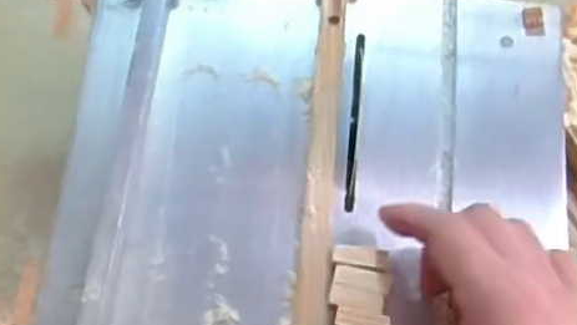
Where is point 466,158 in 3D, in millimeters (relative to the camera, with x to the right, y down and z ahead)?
(95, -2, 432)

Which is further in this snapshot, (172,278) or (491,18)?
(491,18)

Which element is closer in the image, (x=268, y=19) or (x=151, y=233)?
(x=151, y=233)

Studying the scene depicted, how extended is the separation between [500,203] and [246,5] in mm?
182

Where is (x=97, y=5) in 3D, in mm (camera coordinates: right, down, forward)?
(-110, -90, 465)

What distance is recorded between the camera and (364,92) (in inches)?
17.66

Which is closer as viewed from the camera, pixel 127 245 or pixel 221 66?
pixel 127 245

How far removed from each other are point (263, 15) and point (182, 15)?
46mm

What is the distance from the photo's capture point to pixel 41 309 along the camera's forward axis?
1.294 feet

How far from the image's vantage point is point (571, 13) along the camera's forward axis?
21.95 inches

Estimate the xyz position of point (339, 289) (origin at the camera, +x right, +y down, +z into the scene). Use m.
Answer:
(0.025, 0.063, 0.393)

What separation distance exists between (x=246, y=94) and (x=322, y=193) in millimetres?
71

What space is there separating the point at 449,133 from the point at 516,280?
12.7 cm

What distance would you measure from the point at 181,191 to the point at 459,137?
15.2 cm

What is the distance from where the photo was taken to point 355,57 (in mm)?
453

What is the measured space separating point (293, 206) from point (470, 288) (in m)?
0.116

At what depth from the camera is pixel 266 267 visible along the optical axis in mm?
404

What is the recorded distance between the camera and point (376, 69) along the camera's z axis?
1.486ft

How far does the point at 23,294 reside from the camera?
0.398 metres

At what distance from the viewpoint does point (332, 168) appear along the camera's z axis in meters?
0.422

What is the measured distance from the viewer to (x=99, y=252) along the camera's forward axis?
394 mm
